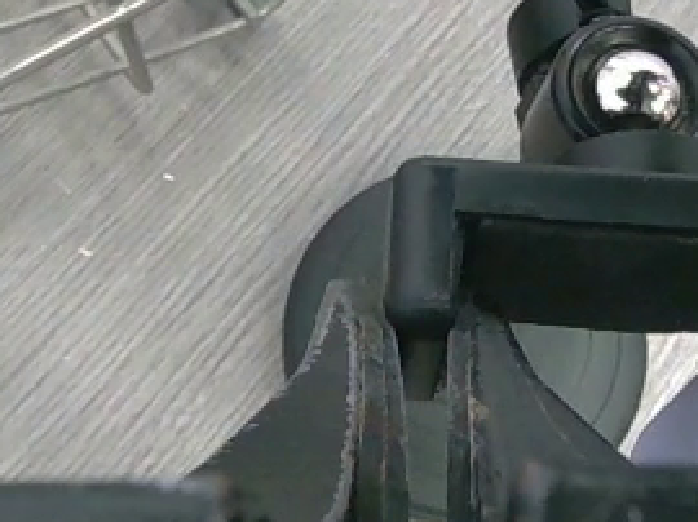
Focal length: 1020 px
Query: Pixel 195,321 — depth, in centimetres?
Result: 32
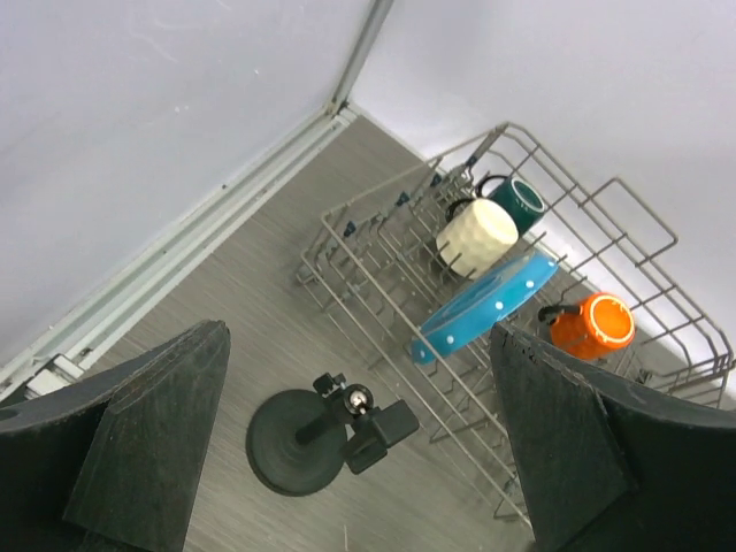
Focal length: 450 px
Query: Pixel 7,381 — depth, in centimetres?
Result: 44
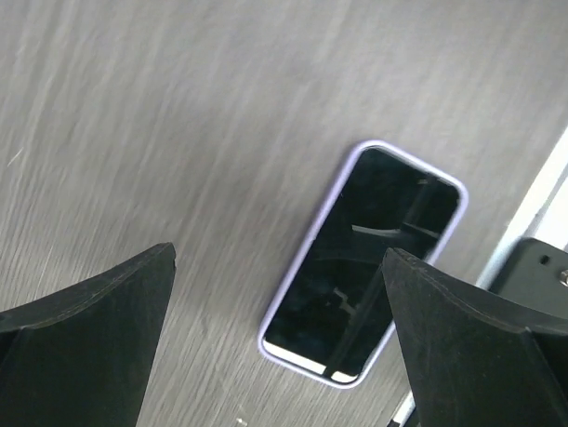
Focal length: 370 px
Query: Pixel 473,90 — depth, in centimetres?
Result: 21
